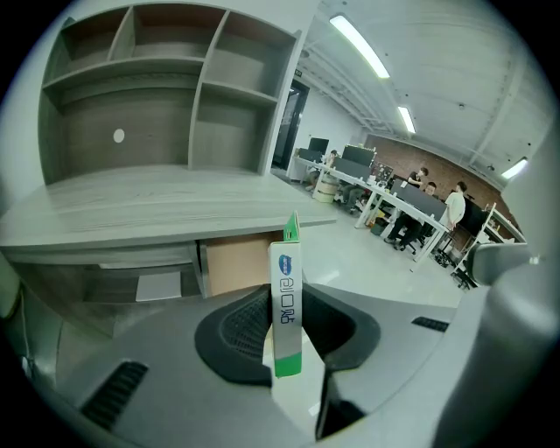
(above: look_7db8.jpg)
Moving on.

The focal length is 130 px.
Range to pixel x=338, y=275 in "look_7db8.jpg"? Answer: 113.5 cm.
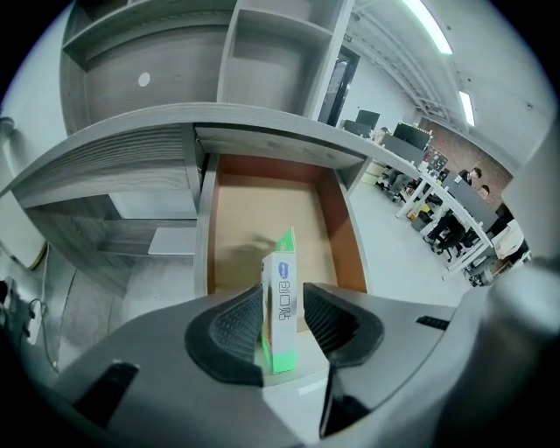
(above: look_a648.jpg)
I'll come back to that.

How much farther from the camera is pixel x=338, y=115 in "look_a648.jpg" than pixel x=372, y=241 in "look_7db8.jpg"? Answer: 49.0 cm.
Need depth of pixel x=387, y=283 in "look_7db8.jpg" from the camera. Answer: 115.2 cm.
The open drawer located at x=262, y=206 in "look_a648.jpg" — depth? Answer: 20.1 cm.
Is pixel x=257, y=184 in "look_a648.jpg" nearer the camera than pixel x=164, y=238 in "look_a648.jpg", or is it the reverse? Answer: Pixel x=257, y=184 in "look_a648.jpg".
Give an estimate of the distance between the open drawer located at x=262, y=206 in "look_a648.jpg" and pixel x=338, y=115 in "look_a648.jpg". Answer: 343.9 cm.
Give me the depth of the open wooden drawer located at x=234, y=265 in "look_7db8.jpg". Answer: 27.5 cm.
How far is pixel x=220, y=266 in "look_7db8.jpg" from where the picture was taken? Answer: 26.1 cm.
